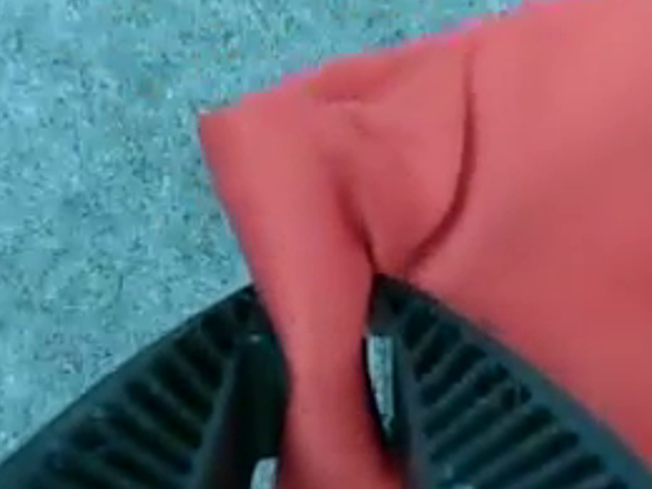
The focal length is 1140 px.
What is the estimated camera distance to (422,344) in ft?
0.396

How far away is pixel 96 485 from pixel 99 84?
0.557 ft

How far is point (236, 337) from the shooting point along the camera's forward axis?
0.125 m

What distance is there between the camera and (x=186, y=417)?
4.30 inches

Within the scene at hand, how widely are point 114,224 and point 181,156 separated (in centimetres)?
2.2

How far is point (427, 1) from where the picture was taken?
286 mm

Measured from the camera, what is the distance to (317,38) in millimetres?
274

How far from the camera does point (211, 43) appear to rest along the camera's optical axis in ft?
0.871

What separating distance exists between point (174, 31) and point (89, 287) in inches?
2.44

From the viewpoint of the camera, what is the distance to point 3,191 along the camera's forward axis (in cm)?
24.6

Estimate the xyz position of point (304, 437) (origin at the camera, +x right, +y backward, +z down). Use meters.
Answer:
(-0.002, -0.131, 0.021)

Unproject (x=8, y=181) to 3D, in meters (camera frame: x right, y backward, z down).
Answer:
(-0.068, -0.247, -0.014)

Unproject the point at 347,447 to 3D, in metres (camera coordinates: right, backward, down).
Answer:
(0.002, -0.131, 0.023)

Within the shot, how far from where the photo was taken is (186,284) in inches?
10.05

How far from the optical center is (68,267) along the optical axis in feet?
0.813
